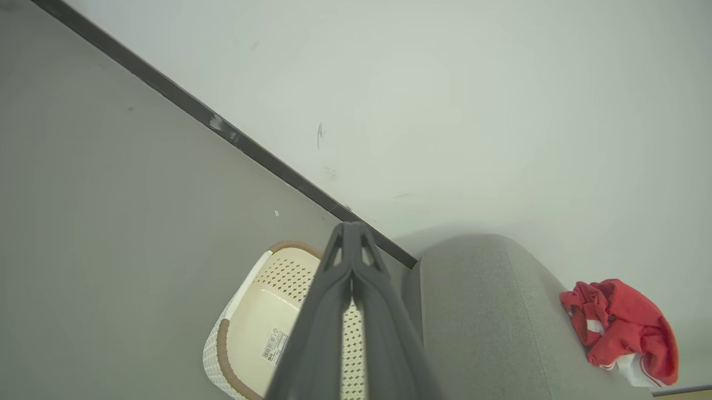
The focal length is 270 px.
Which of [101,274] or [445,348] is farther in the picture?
[445,348]

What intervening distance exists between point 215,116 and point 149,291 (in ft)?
1.288

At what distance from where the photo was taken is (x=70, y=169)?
0.416 m

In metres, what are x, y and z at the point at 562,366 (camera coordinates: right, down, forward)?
(0.336, 0.284, 0.433)

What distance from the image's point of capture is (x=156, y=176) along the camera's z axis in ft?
1.660

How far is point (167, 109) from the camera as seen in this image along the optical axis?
59.3 centimetres

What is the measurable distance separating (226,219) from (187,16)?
392 millimetres

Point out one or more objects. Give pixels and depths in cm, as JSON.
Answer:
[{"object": "seat", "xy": [489, 311], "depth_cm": 52.7}, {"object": "clothing", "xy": [620, 328], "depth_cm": 46.1}]

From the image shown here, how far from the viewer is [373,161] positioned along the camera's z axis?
64.4 cm

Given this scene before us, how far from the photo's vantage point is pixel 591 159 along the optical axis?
55.0 centimetres

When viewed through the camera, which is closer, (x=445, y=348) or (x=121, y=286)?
(x=121, y=286)

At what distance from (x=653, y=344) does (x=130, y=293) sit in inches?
33.55

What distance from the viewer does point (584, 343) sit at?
1.642ft

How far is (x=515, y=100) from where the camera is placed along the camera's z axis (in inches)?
19.77

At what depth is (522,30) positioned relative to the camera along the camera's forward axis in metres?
0.428

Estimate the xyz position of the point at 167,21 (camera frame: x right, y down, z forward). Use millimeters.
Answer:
(-361, -329, 506)

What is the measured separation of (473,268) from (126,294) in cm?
63.4
